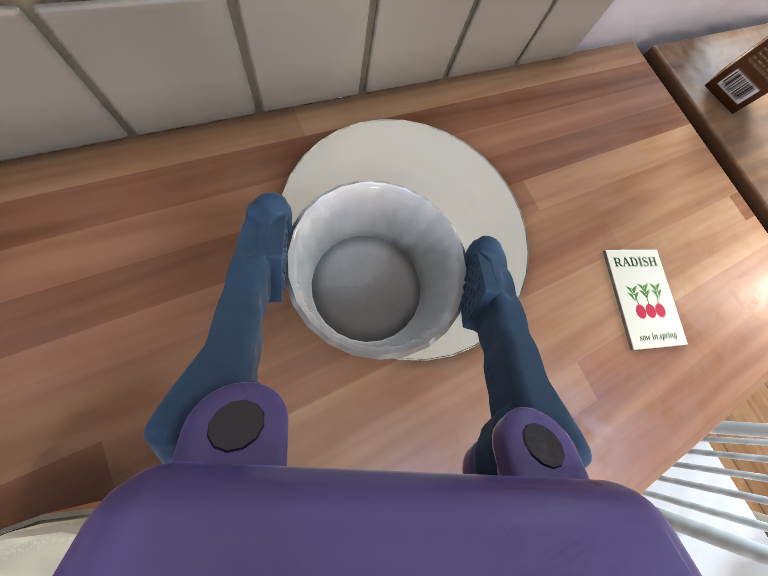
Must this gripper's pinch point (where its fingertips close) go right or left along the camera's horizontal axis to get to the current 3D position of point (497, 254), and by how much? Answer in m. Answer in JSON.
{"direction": "right", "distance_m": 0.051}

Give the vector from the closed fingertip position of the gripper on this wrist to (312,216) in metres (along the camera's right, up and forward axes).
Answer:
(-0.031, 0.011, -0.006)

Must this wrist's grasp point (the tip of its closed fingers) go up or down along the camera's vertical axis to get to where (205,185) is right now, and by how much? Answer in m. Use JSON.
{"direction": "up", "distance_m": 0.069}

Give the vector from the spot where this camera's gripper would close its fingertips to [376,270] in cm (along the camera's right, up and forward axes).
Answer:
(-0.3, -1.0, 3.5)

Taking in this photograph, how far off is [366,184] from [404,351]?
0.08 metres

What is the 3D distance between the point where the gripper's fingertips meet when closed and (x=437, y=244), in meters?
0.03

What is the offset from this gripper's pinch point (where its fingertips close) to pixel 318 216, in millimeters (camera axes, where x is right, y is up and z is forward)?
(-29, 13, -1)

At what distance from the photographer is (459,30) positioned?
0.928 feet

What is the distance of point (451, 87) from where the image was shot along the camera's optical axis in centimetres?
33.8

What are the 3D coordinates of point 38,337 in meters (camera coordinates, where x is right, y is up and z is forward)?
(-0.241, -0.035, 0.199)

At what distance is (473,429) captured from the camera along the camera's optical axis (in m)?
0.24

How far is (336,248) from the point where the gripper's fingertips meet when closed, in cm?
4.3

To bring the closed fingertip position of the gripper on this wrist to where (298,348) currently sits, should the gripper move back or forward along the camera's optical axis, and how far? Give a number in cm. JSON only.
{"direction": "forward", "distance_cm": 9.8}

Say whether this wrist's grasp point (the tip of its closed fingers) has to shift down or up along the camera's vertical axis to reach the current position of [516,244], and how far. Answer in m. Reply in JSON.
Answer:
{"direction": "up", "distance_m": 0.022}

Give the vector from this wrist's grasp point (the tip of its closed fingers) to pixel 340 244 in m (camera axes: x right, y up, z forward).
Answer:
(-0.024, 0.005, 0.035)

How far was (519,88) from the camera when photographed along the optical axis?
36.1 cm

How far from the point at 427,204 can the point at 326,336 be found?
7.9 centimetres

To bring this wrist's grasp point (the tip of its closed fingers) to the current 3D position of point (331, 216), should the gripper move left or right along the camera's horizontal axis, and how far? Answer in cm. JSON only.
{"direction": "left", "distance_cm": 2.5}

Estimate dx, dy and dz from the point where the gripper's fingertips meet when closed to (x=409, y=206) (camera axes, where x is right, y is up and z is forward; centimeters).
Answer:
(1.4, 2.1, 1.0)

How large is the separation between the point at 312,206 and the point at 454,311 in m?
0.08
